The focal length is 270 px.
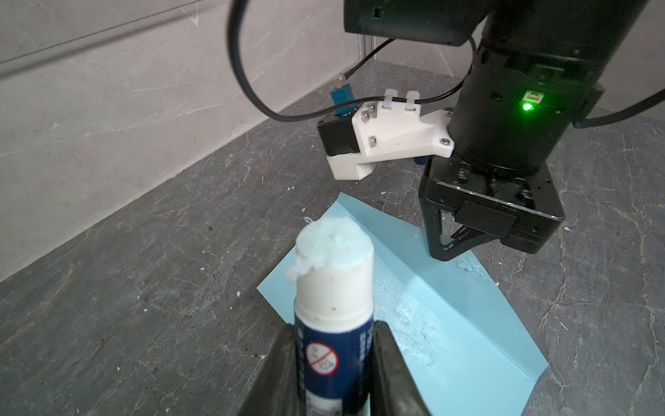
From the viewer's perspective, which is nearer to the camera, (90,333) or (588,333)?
(588,333)

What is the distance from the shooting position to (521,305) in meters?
0.278

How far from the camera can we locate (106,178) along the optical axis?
457 millimetres

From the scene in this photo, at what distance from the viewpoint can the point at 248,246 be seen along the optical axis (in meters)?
0.376

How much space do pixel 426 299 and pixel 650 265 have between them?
24.4 centimetres

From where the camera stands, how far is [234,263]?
1.185 feet

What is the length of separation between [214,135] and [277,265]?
350mm

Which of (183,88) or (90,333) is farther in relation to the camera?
(183,88)

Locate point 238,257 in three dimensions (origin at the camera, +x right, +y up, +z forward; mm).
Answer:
(-126, -60, 367)

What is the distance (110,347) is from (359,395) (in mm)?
360

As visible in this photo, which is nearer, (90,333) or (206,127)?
(90,333)

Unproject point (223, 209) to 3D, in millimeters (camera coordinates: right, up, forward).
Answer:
(-174, 0, 431)

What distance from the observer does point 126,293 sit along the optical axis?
35.6 cm

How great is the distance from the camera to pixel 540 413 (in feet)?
0.743

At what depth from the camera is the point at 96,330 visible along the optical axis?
1.081ft

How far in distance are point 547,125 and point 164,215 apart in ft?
1.609

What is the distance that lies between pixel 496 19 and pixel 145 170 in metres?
0.563

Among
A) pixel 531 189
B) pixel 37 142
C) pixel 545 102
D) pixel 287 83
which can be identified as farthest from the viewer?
pixel 287 83

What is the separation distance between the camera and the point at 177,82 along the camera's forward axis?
0.471m

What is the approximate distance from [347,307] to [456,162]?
12.0 centimetres

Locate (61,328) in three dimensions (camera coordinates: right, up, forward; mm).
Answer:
(-328, -135, 338)

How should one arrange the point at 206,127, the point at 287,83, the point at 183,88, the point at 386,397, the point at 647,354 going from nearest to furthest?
1. the point at 386,397
2. the point at 647,354
3. the point at 183,88
4. the point at 206,127
5. the point at 287,83

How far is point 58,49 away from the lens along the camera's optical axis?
35.5 centimetres
